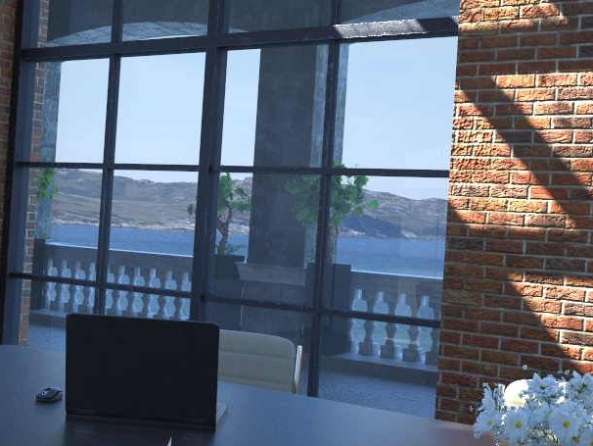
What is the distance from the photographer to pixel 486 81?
4.27 metres

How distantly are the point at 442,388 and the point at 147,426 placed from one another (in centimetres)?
242

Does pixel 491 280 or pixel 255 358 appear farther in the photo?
pixel 491 280

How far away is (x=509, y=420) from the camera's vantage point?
4.70 ft

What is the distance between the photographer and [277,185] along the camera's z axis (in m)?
5.38

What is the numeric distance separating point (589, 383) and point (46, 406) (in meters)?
1.44

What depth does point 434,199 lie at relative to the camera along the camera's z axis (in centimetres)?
488

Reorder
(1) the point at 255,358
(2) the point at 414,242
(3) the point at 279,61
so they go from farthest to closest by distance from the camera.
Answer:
(3) the point at 279,61 → (2) the point at 414,242 → (1) the point at 255,358

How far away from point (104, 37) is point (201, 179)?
139 centimetres

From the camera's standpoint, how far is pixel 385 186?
5.03 metres

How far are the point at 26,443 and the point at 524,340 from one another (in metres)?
2.76

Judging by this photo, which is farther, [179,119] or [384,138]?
[179,119]

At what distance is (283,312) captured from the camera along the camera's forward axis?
17.5 feet

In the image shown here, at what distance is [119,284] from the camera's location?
19.4 ft

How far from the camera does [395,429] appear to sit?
7.75 ft

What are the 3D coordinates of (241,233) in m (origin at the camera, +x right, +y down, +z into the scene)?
(-0.35, 0.07, 5.50)

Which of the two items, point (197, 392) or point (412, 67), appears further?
point (412, 67)

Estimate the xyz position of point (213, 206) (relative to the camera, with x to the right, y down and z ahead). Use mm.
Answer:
(-538, -108, 5614)

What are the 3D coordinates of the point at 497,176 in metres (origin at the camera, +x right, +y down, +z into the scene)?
(0.97, -0.22, 4.22)

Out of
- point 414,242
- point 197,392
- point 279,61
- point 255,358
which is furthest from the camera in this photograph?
point 279,61

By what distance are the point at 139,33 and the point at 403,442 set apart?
4402 mm

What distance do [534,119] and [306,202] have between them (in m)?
1.59

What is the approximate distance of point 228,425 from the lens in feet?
7.44
